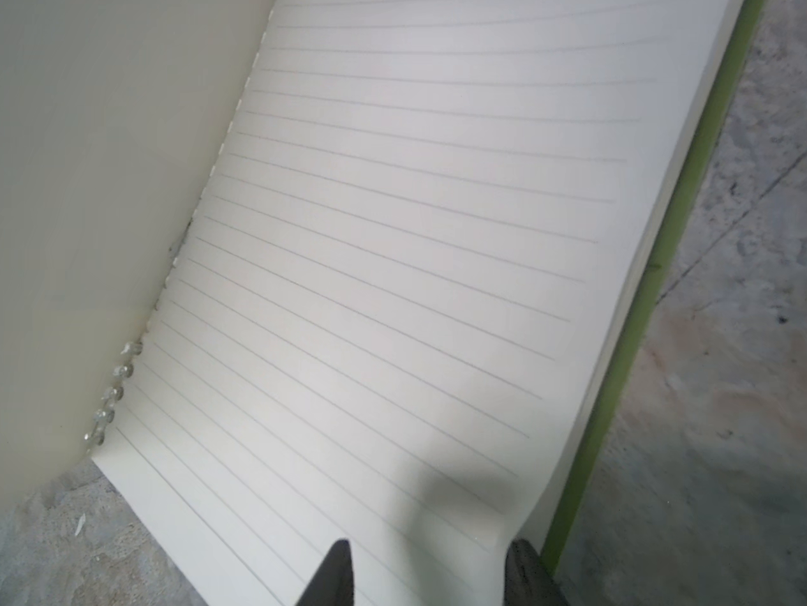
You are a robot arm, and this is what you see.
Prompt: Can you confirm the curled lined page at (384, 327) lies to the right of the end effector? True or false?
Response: False

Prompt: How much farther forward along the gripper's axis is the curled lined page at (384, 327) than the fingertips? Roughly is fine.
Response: About 5 cm

